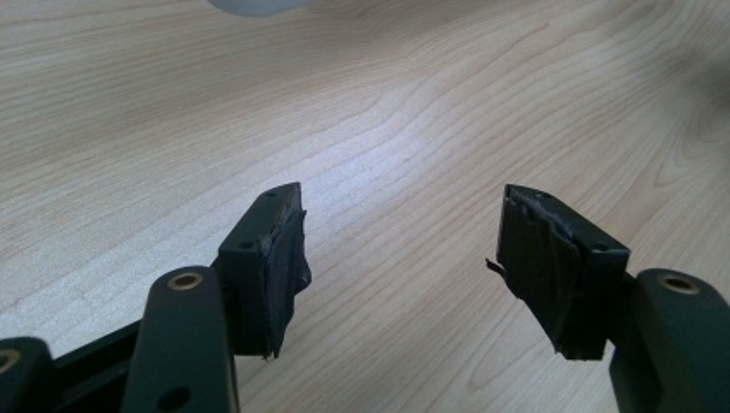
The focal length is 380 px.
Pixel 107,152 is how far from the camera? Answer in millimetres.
Its depth is about 139 mm.

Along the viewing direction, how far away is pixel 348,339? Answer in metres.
Somewhere near 0.143 m.

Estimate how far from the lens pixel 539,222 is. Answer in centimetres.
The camera is 8.5 cm from pixel 539,222.

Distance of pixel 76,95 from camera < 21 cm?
Yes.

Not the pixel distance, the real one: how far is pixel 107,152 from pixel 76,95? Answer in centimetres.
2.7 cm or so.

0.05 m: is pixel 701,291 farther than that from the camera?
Yes.

